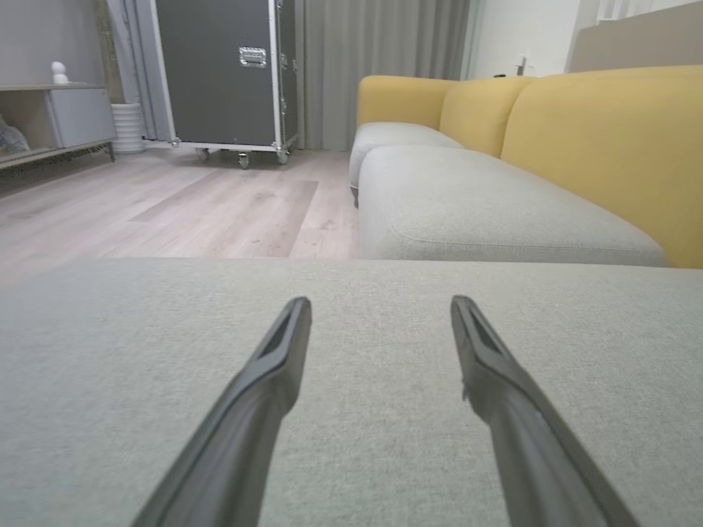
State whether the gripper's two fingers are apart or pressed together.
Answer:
Apart
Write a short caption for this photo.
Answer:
Gripper over a sofa seat in a living room
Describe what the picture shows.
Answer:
Two dark gripper fingers reach over a light grey cushioned surface, with a grey and yellow sofa to the right and a dark wheeled case standing on a pale wood floor in front of grey curtains.
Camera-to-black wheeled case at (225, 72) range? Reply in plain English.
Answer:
Roughly 2.30m from the viewpoint.
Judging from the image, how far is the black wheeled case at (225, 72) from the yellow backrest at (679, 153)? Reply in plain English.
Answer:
The distance is about 2.37m.
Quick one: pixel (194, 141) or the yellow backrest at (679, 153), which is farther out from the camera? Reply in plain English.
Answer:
Pixel (194, 141) is the farther one.
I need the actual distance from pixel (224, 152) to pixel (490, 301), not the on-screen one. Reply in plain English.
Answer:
approx 3.04m
